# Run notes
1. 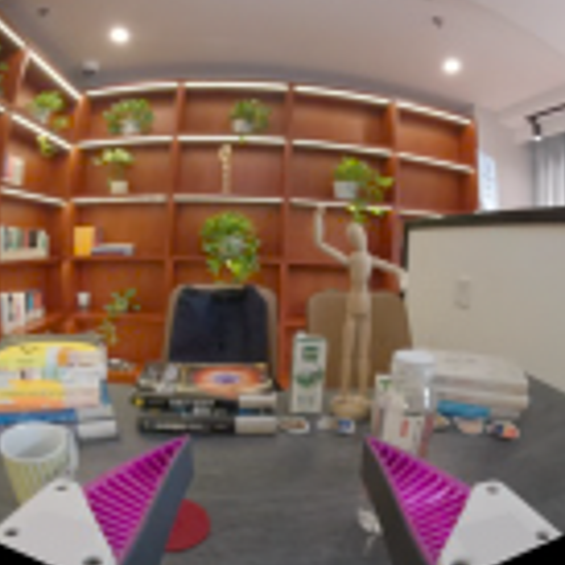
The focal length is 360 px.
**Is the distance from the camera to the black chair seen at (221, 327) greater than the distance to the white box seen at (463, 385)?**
Yes.

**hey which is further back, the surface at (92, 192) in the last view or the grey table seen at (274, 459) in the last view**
The surface at (92, 192) in the last view.

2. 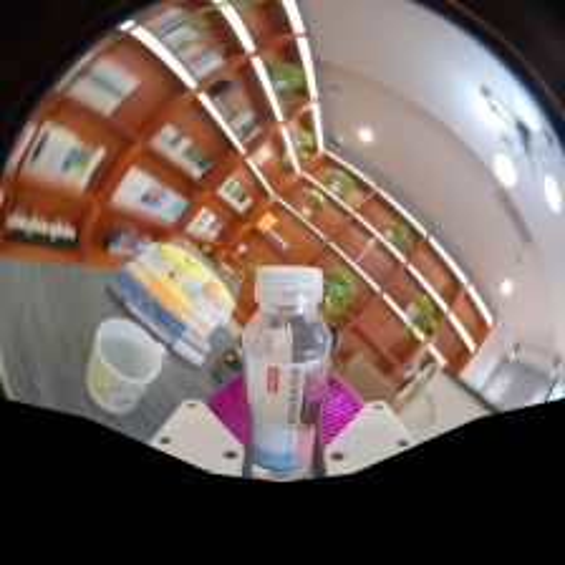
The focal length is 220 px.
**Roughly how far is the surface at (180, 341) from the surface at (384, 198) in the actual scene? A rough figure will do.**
2.5 m.

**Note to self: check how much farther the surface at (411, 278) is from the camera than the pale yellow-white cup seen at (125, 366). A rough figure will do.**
2.0 m.

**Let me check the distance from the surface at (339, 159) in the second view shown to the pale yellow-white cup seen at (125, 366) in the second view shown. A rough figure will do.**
2.7 m.

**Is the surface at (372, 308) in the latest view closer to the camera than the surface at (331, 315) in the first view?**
No.

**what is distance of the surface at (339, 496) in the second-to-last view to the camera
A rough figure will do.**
0.4 m.

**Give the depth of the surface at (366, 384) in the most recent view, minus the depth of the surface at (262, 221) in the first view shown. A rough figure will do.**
-1.6 m.

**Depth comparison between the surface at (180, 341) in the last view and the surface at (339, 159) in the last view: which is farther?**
The surface at (339, 159) in the last view.

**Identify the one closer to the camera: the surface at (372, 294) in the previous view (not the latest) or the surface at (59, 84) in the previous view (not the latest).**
The surface at (372, 294) in the previous view (not the latest).

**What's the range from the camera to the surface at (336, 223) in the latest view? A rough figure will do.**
2.4 m.

